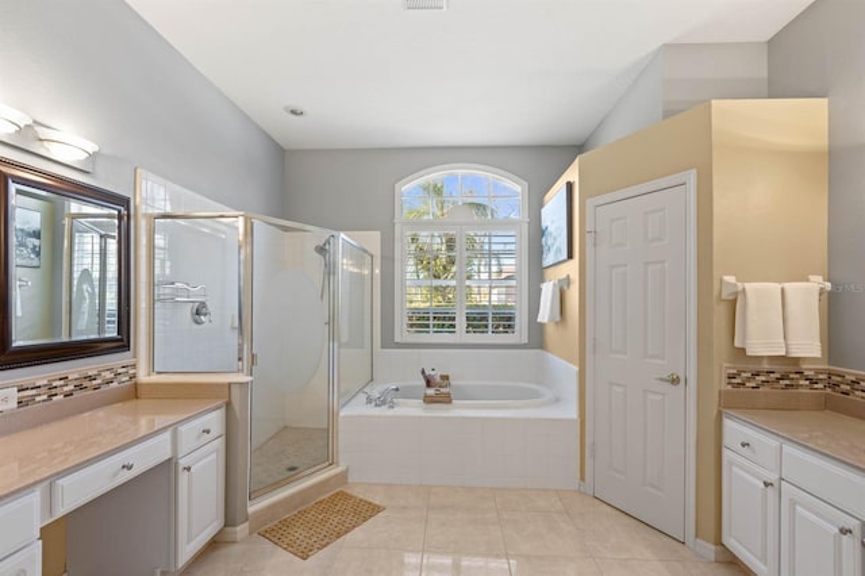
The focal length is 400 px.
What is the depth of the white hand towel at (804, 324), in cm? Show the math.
Opposite edges: (801, 282), (803, 358)
Physical size ≈ 38.0 cm
Size in pixels = √((803 − 801)² + (358 − 282)²) = 76 px
Depth = focal length × physical size / size in pixels = 400 × 38.0 / 76 = 200.0 cm
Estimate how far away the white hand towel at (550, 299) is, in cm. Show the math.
Opposite edges: (549, 280), (548, 323)
Physical size ≈ 35.7 cm
Size in pixels = √((549 − 548)² + (323 − 280)²) = 43 px
Depth = focal length × physical size / size in pixels = 400 × 35.7 / 43 = 332.1 cm
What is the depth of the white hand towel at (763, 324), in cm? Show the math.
Opposite edges: (760, 282), (760, 356)
Physical size ≈ 37.4 cm
Size in pixels = 356 − 282 = 74 px
Depth = focal length × physical size / size in pixels = 400 × 37.4 / 74 = 202.2 cm
